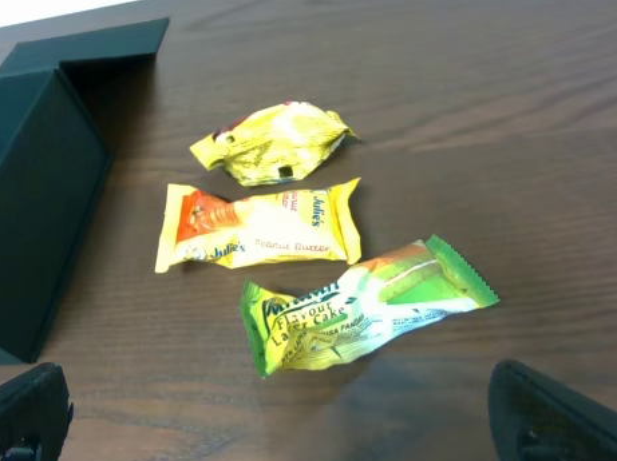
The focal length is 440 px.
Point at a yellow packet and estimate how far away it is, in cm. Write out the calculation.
Location: (275, 140)
Opposite edges: (226, 171), (339, 116)
Span in the image = √((339 - 226)² + (171 - 116)²) = 126 px
Actual span ≈ 8.6 cm
Distance from the camera = focal length · actual span / span in the image = 440 · 8.6 / 126 = 30.0 cm
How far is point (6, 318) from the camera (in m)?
0.23
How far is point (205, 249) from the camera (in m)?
0.25
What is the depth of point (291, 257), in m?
0.25
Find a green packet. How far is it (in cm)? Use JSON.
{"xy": [363, 305], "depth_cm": 20.5}
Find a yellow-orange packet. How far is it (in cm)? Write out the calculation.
Location: (264, 222)
Opposite edges: (162, 229), (353, 222)
Span in the image = √((353 - 162)² + (229 - 222)²) = 191 px
Actual span ≈ 11.5 cm
Distance from the camera = focal length · actual span / span in the image = 440 · 11.5 / 191 = 26.5 cm
